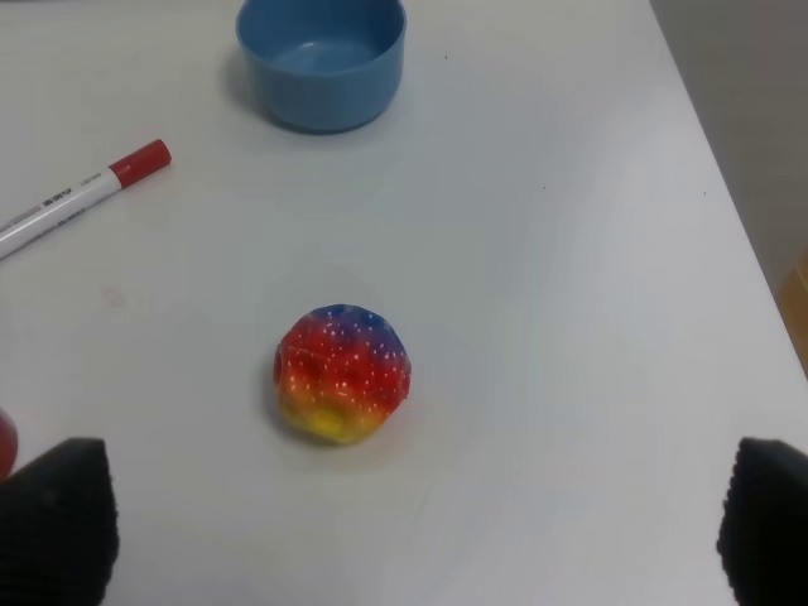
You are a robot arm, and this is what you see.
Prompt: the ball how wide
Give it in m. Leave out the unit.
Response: 0.068

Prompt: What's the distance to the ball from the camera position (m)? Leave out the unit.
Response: 0.358

